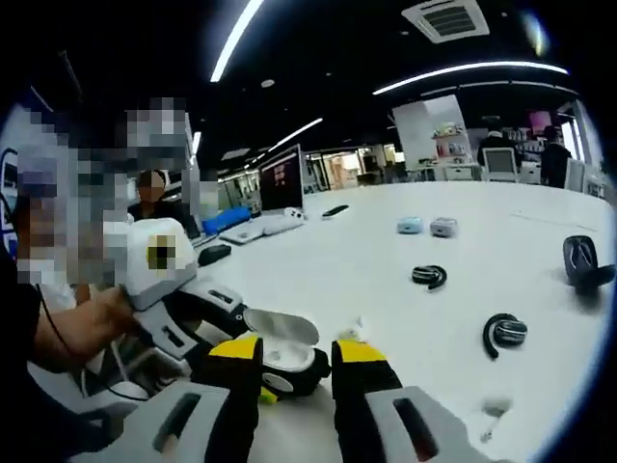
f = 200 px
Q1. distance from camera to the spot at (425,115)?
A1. 3.444 m

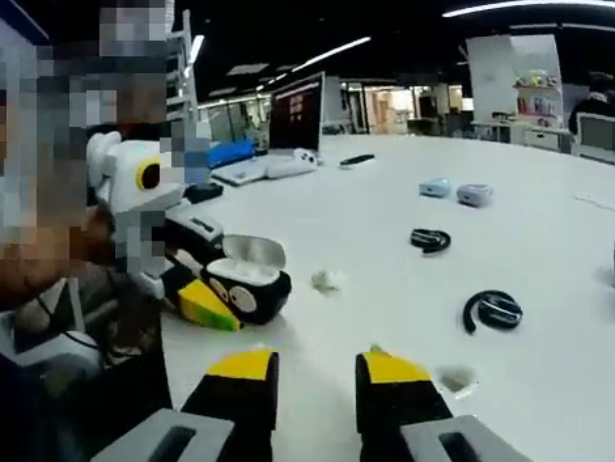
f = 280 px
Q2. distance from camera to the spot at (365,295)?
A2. 0.206 m

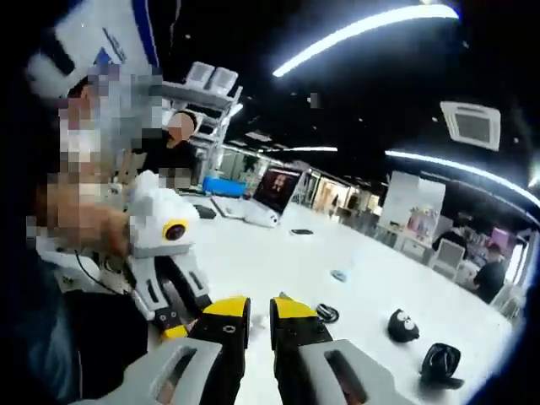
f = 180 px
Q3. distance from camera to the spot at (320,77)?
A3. 2.003 m

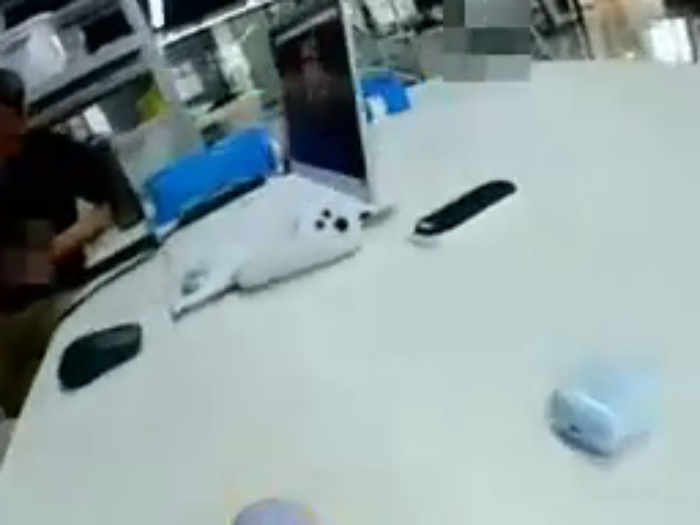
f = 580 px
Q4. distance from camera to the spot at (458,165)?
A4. 0.722 m

